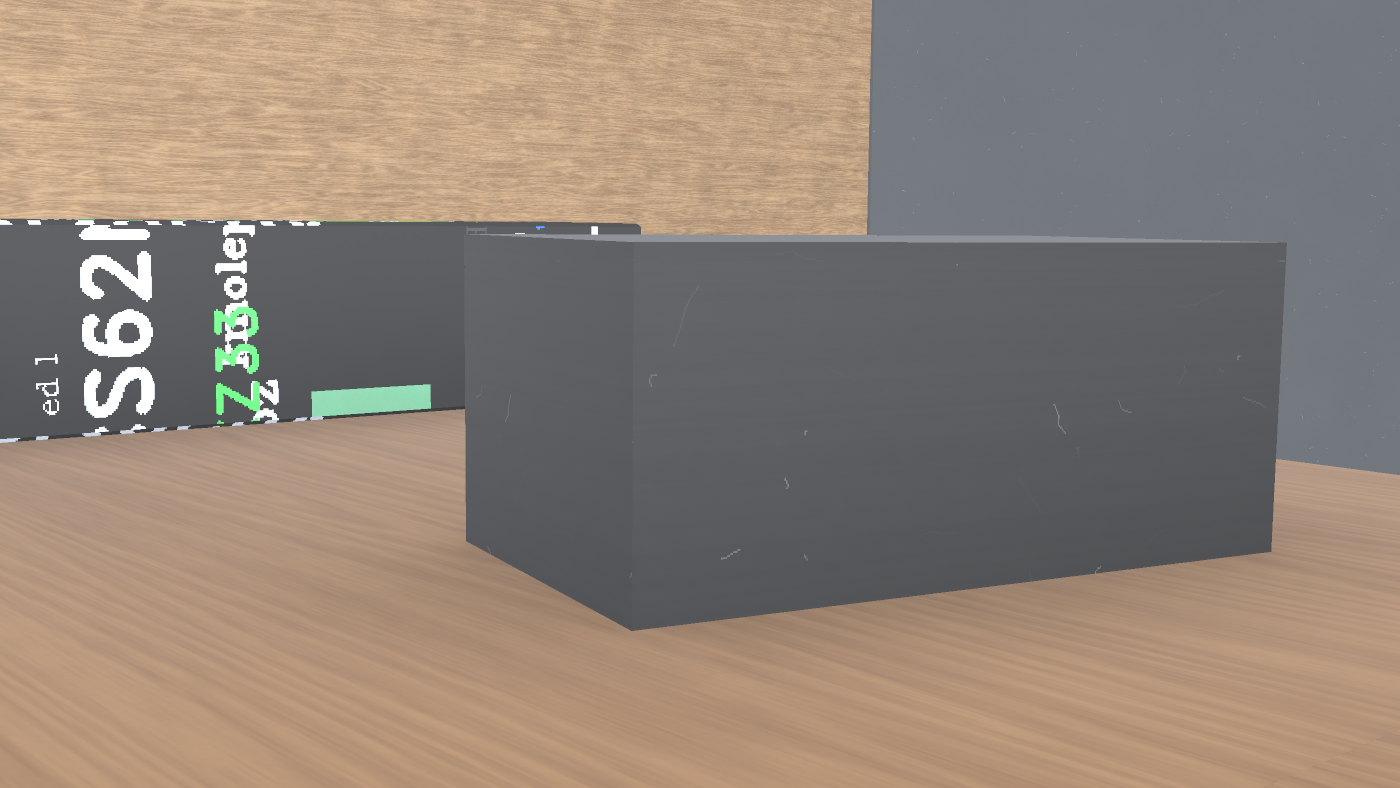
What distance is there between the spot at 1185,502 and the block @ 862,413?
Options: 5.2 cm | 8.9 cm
5.2 cm
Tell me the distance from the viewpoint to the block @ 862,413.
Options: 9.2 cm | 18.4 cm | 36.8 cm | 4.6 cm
18.4 cm
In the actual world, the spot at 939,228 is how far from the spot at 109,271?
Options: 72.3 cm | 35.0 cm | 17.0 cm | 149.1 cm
35.0 cm
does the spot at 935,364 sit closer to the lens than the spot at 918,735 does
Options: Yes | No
No
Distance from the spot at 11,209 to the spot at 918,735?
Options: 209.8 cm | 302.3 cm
302.3 cm
